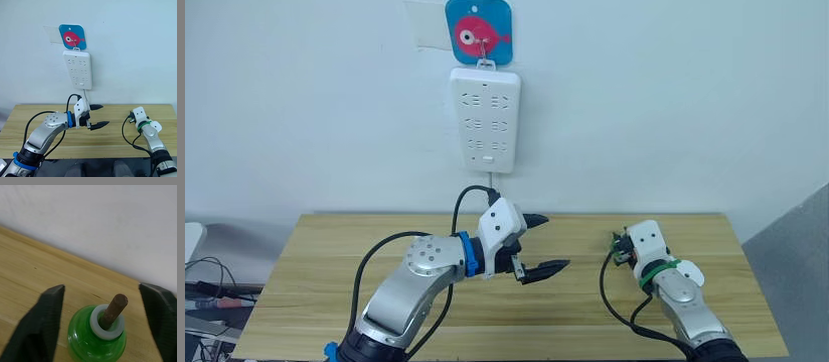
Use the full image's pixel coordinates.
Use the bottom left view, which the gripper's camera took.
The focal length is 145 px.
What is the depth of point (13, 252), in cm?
18.5
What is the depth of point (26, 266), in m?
0.17
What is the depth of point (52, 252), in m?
0.20
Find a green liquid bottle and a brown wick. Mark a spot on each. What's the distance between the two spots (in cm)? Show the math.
Green liquid bottle: pixel (97, 336), depth ≈ 8.7 cm
Brown wick: pixel (114, 305), depth ≈ 8.0 cm
Difference across the image ≈ 2.2 cm
Depth difference = 8.7 - 8.0 = 0.7 cm
Straight-line distance = √(difference across the image² + depth difference²) = √(2.2² + 0.7²) = 2.3 cm
